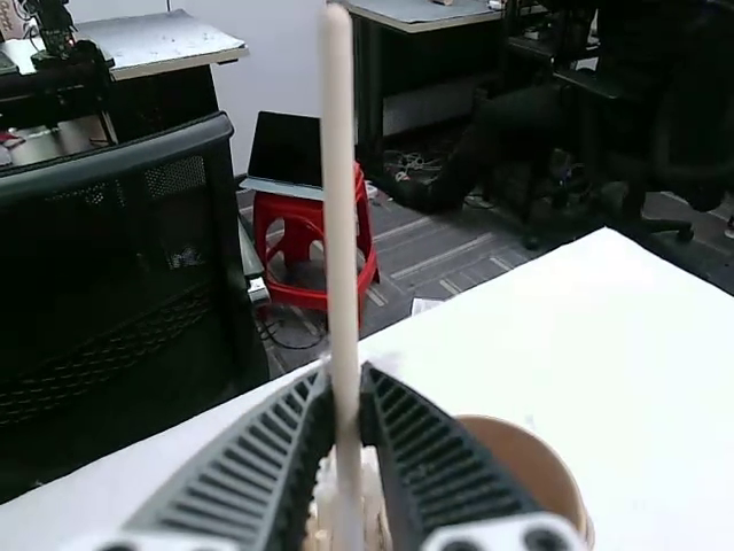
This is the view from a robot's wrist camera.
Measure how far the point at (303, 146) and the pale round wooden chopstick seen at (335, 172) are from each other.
That's roughly 96.5 cm.
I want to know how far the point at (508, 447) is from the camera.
The camera is 23.9 cm from the point at (508, 447).
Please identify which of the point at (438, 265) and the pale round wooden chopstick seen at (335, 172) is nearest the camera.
The pale round wooden chopstick seen at (335, 172) is the nearer one.
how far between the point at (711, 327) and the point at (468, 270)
Straight line: 82.3 cm.
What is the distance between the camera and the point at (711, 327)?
47.8 cm or so.
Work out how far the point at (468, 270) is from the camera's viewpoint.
The depth is 129.9 cm.
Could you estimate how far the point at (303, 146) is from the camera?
I'd estimate 104.4 cm.
